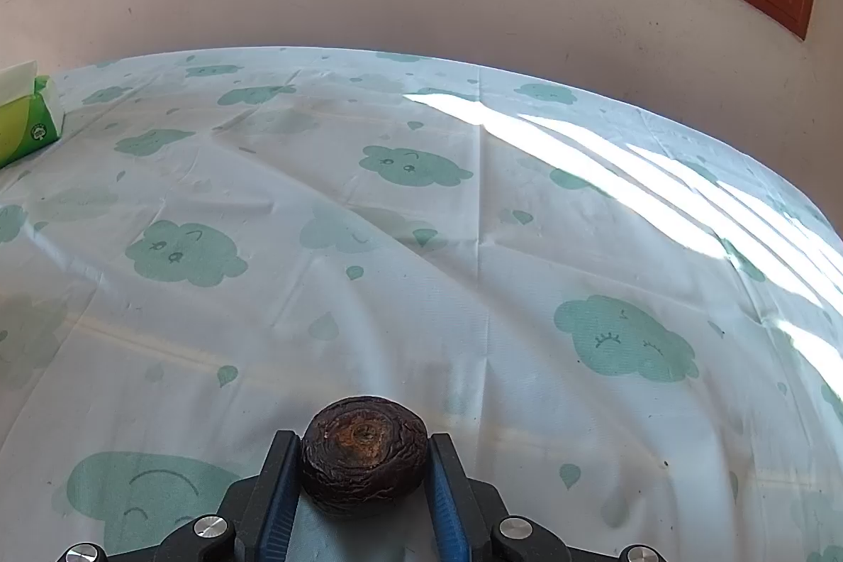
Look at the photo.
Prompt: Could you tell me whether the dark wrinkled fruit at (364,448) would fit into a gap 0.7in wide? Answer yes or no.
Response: No

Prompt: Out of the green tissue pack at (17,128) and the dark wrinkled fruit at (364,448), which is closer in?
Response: The dark wrinkled fruit

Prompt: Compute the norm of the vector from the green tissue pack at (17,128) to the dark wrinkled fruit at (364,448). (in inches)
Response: 15.3in

